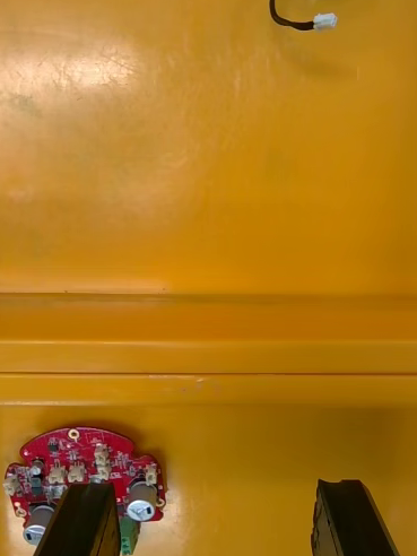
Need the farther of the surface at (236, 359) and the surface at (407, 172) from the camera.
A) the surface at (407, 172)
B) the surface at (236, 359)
A

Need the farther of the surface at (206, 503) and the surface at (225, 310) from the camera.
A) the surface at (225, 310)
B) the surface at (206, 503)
B

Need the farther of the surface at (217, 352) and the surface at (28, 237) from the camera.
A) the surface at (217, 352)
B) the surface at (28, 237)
B

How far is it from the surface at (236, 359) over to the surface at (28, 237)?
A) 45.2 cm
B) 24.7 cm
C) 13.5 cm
C

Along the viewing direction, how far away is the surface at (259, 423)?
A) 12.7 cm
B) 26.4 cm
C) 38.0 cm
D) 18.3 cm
B

